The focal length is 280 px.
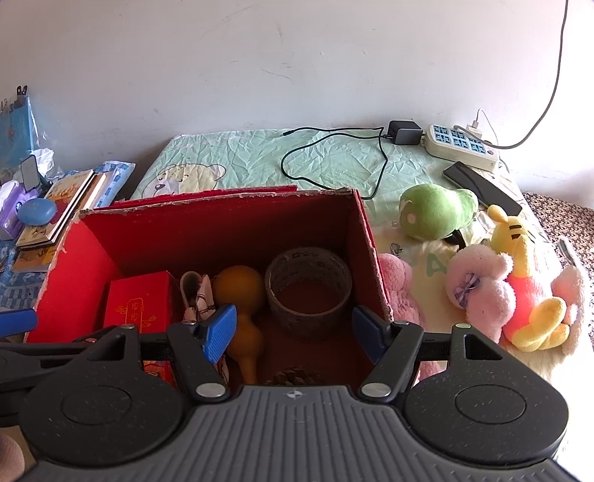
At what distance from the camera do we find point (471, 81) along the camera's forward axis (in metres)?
0.444

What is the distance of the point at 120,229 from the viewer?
0.255 m

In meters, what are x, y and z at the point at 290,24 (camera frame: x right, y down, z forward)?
(-0.011, -0.392, 0.397)

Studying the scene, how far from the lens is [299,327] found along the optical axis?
24.9 cm

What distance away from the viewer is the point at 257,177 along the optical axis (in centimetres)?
45.5

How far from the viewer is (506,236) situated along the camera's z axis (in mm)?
251

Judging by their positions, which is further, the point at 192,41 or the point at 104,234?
the point at 192,41

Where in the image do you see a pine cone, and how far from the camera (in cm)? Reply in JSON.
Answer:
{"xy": [295, 376], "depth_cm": 21.5}

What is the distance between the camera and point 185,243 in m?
0.275

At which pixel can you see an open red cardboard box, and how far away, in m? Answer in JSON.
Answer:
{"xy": [365, 240], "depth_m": 0.198}

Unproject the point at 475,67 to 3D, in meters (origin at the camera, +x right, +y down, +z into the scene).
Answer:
(0.378, -0.365, 0.418)

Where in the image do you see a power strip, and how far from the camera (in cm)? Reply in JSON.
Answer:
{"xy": [461, 146], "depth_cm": 45.7}

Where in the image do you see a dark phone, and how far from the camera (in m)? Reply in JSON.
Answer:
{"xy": [480, 188], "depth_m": 0.410}

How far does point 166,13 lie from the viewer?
35.2cm

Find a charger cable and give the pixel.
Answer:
[385,161]

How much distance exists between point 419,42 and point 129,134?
65.7 cm

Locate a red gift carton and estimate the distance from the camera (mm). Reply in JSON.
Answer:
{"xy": [138, 301], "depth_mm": 264}

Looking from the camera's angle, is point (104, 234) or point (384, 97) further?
point (384, 97)

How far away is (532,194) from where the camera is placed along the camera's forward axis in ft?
1.959

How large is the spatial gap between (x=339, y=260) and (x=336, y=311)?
54mm

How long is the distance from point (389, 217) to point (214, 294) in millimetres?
258

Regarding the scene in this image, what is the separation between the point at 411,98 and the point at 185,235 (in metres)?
0.512

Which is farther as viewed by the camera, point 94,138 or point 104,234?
point 94,138
